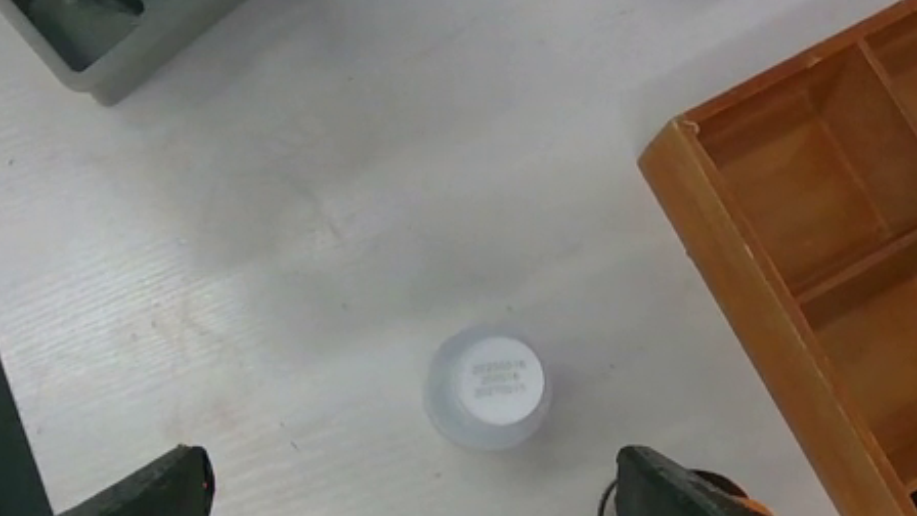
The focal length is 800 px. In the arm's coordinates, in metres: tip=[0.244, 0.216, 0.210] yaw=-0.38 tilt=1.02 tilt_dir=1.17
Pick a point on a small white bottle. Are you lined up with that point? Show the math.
Small white bottle: at (488, 383)
Going straight down, the gripper lands at: (399, 469)
Gap right in the image ≈ 0.027 m
Gap up in the image ≈ 0.026 m
Image right, in the arm's axes = (cos(yaw), sin(yaw)) = (cos(-0.38), sin(-0.38)) = (0.929, -0.371)
Image up, in the arm's axes = (-sin(yaw), cos(yaw)) = (0.371, 0.929)
Move = gap right × image right + gap up × image up = 0.027 × (0.929, -0.371) + 0.026 × (0.371, 0.929) = (0.035, 0.014) m
Target = tip + move = (0.244, 0.216) + (0.035, 0.014) = (0.279, 0.230) m
Length of the move = √(0.035² + 0.014²) = 0.038 m
Lined up (within 0.02 m)? 0.038 ≥ 0.02, so no
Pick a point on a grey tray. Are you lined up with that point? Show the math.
Grey tray: at (97, 50)
Going straight down, the gripper lands at: (399, 469)
Gap right in the image ≈ -0.138 m
Gap up in the image ≈ 0.190 m
Image right, in the arm's axes = (cos(yaw), sin(yaw)) = (cos(-0.38), sin(-0.38)) = (0.929, -0.371)
Image up, in the arm's axes = (-sin(yaw), cos(yaw)) = (0.371, 0.929)
Move = gap right × image right + gap up × image up = -0.138 × (0.929, -0.371) + 0.190 × (0.371, 0.929) = (-0.058, 0.228) m
Target = tip + move = (0.244, 0.216) + (-0.058, 0.228) = (0.186, 0.444) m
Length of the move = √((-0.058)² + 0.228²) = 0.235 m
Lined up (within 0.02 m)? 0.235 ≥ 0.02, so no
